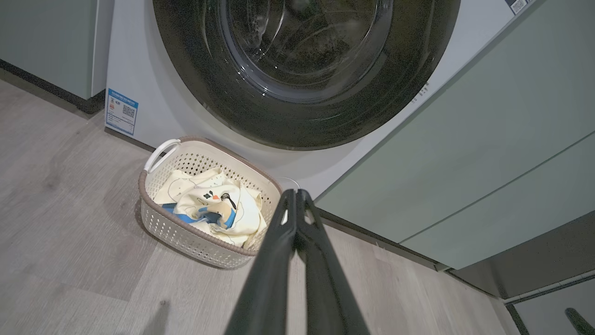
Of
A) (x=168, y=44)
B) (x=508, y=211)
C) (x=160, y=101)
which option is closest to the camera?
(x=168, y=44)

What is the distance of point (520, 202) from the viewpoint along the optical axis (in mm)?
687

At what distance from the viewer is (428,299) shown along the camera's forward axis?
893 millimetres

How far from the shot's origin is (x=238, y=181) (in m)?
0.55

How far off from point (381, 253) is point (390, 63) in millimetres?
774

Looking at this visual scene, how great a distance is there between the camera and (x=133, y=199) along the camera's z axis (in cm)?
51.8

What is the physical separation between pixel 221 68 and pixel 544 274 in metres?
1.63

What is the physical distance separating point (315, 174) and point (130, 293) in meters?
0.47

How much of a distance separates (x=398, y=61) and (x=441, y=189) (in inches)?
17.00

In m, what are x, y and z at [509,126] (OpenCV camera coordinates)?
(0.486, -0.082, 0.500)

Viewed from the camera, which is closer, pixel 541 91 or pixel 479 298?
pixel 541 91

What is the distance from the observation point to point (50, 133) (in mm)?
511

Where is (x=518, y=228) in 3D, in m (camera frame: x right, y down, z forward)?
(0.792, 0.234, 0.775)

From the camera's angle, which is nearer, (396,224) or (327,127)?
(327,127)

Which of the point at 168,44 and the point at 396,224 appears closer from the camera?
the point at 168,44

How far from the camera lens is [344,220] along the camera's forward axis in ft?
2.57

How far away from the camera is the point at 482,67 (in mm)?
415

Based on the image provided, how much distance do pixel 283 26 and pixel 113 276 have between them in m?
0.56

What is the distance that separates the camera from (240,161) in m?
0.58

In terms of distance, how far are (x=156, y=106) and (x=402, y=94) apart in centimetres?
52.7

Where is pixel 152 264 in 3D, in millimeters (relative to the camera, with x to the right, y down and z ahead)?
(-295, 210, 457)

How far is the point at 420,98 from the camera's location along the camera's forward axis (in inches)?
18.17

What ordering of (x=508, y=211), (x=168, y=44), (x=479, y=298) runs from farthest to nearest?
(x=479, y=298) → (x=508, y=211) → (x=168, y=44)
